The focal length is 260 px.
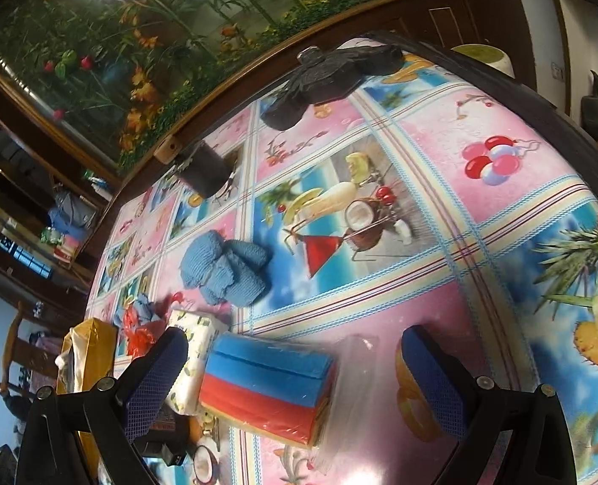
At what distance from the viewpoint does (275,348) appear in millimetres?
134

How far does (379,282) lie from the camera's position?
0.137 metres

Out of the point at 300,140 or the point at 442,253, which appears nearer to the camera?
the point at 442,253

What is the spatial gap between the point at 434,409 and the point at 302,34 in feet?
3.908

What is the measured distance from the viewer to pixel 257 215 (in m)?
0.235

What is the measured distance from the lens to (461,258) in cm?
11.4

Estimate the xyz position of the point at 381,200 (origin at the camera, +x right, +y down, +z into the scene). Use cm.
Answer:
(5.4, -2.8, 16.5)

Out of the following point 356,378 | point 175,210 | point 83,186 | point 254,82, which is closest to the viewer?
point 356,378

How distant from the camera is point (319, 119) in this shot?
0.273m

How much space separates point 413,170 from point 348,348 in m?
0.122

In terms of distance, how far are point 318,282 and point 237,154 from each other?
256 millimetres

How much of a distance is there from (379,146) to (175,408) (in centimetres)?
24.6

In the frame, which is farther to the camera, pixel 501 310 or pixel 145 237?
pixel 145 237

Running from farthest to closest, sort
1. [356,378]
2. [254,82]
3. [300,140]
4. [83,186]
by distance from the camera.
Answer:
1. [83,186]
2. [254,82]
3. [300,140]
4. [356,378]

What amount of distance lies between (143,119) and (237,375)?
4.522 ft

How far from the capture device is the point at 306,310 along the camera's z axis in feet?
0.505

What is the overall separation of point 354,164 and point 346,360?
0.146 meters

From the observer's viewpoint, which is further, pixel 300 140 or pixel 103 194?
pixel 103 194

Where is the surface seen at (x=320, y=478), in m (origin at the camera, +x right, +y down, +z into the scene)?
(0.011, 0.119, 0.091)

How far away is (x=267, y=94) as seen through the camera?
1.436 ft

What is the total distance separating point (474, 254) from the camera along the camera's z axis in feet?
0.365

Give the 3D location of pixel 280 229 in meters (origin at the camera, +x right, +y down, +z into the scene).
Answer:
(-0.014, -0.010, 0.207)

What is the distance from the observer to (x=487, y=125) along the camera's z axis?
0.139 meters
